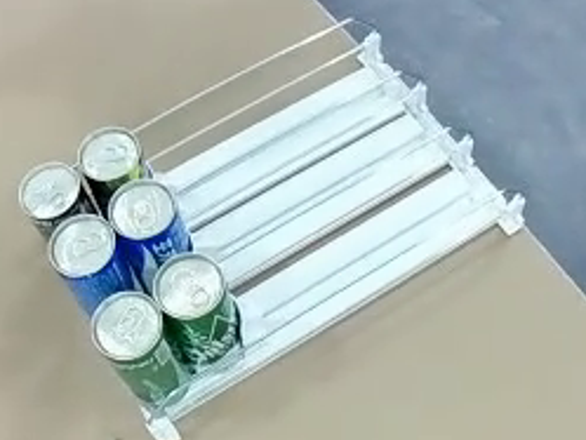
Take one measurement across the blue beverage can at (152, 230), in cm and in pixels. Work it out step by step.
Real size ≈ 4.9 cm
Edges: (121, 243), (182, 218)
Size in pixels = √((182 - 121)² + (243 - 218)²) = 66 px
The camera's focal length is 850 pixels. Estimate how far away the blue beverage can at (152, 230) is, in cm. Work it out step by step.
Distance from the camera = focal length · real size / size in pixels = 850 · 4.9 / 66 = 63.1 cm
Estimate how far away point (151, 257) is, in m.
0.643
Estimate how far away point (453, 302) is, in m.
0.736
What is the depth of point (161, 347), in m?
0.597
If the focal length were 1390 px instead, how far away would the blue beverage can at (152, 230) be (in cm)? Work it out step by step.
Distance from the camera = focal length · real size / size in pixels = 1390 · 4.9 / 66 = 103.2 cm
